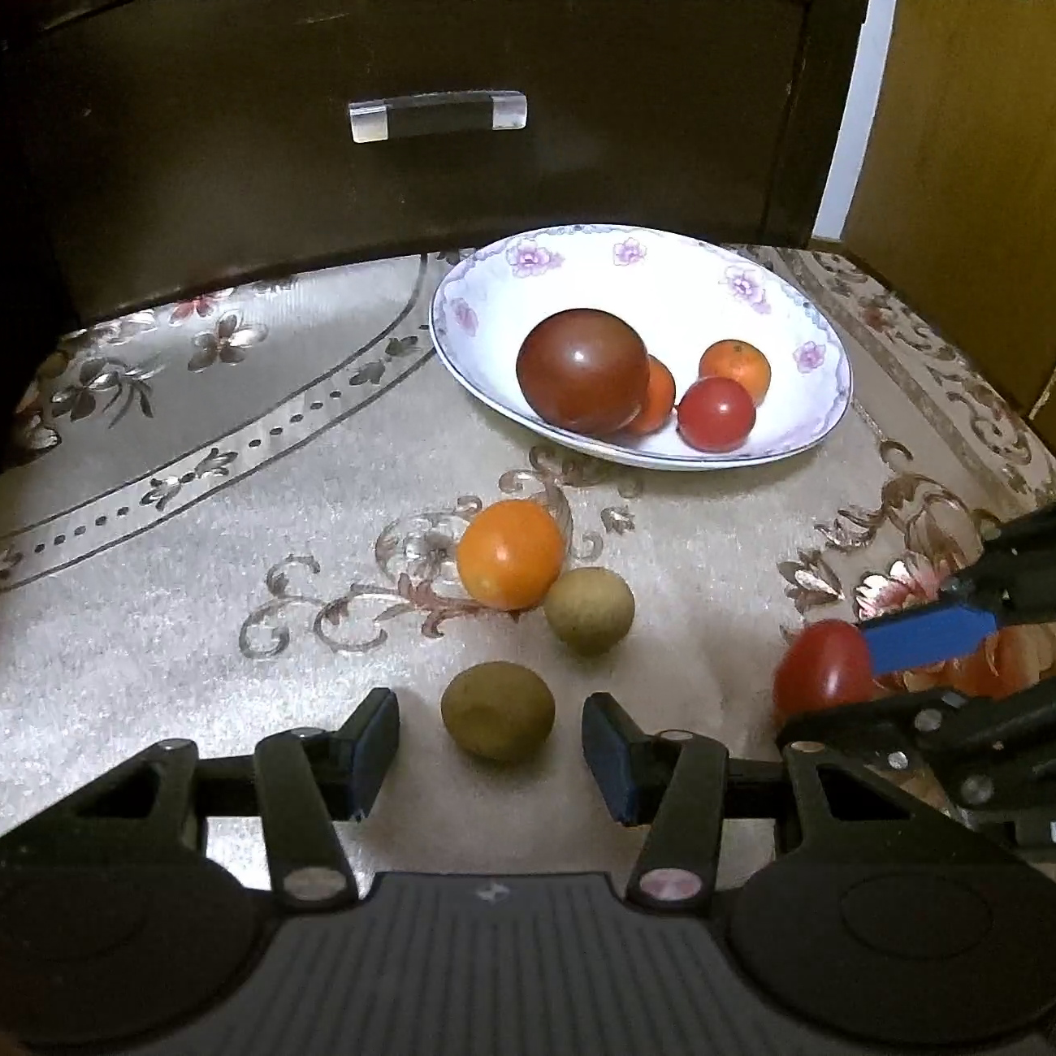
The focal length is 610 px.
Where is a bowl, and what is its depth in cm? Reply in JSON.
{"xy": [649, 269], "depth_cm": 28.3}
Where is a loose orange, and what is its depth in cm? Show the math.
Position in the image: (508, 555)
Edges: (479, 603), (543, 506)
Size in pixels = √((543 - 479)² + (603 - 506)²) = 116 px
Real size ≈ 3.4 cm
Depth = focal length · real size / size in pixels = 610 · 3.4 / 116 = 17.9 cm
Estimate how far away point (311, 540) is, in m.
0.202
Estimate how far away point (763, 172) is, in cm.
30.4
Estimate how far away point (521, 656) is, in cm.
17.8
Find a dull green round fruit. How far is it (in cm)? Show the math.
Position in the image: (499, 709)
Edges: (443, 694), (551, 731)
Size in pixels = √((551 - 443)² + (731 - 694)²) = 114 px
Real size ≈ 2.9 cm
Depth = focal length · real size / size in pixels = 610 · 2.9 / 114 = 15.5 cm
